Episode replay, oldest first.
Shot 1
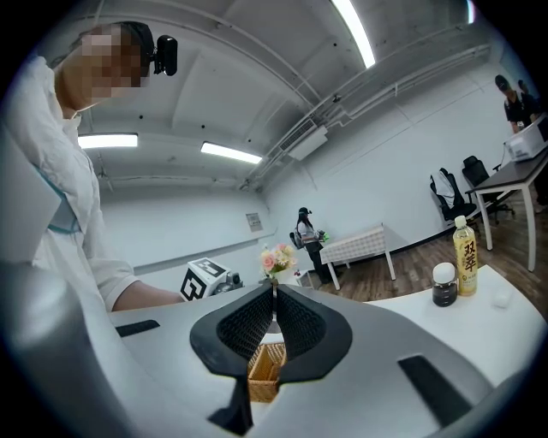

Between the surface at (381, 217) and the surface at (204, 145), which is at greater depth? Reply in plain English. My answer is the surface at (381, 217).
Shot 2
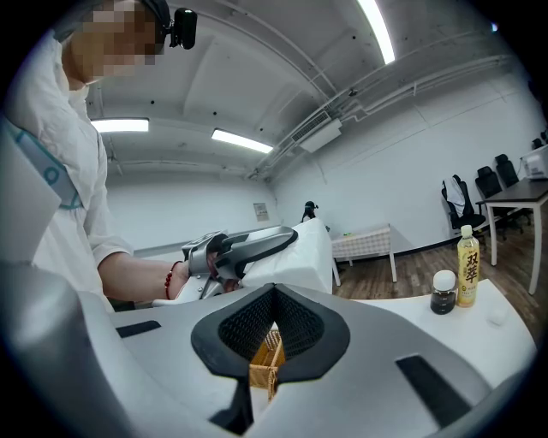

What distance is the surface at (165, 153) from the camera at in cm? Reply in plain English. The depth is 192 centimetres.
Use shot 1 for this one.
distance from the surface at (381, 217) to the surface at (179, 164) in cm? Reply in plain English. Estimated: 417 centimetres.
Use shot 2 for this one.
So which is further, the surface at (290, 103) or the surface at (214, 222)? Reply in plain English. Probably the surface at (214, 222).
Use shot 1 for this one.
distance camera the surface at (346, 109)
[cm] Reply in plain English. The depth is 185 centimetres.
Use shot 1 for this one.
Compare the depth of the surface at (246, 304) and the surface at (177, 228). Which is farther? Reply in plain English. That would be the surface at (177, 228).
